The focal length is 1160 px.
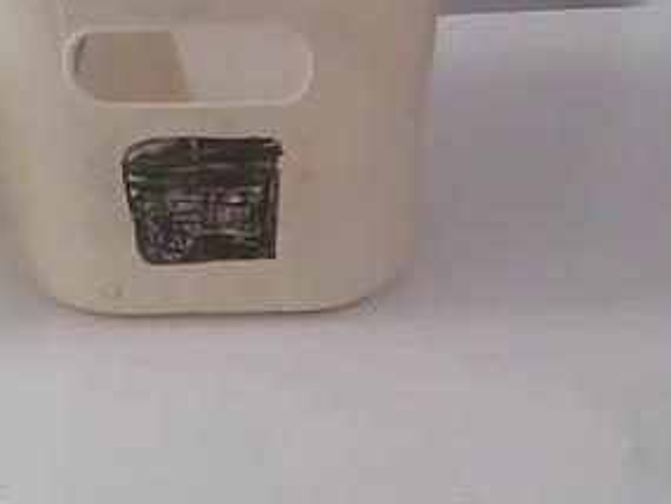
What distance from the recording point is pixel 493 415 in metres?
0.40

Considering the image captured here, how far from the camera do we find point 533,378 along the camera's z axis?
414mm

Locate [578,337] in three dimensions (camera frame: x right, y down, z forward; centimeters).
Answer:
(9.0, 3.2, 43.4)

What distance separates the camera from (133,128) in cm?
38.4

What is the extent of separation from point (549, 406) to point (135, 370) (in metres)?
0.15

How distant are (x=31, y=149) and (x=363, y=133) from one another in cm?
11.4

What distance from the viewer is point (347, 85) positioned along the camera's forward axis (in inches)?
14.83

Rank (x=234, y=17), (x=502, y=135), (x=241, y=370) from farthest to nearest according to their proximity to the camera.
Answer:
1. (x=502, y=135)
2. (x=241, y=370)
3. (x=234, y=17)

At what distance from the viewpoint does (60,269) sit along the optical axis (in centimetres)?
44.1

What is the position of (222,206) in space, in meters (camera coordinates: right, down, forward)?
(-0.040, -0.016, 0.408)

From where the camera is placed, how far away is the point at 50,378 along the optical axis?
0.42 metres

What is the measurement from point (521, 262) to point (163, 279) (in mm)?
149

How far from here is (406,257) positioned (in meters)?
0.46

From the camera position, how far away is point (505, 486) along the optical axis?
14.45 inches

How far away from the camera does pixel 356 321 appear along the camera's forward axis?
448 millimetres

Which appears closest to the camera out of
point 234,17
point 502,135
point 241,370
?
point 234,17

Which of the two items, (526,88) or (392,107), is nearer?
(392,107)

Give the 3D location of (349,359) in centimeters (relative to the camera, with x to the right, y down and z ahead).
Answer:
(0.5, 4.0, 42.7)

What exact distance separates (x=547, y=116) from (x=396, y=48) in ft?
0.79

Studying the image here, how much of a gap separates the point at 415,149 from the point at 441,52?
26.4 cm

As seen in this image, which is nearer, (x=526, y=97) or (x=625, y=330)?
(x=625, y=330)

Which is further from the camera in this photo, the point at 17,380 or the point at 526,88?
the point at 526,88

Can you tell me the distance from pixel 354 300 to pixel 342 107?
0.10 meters
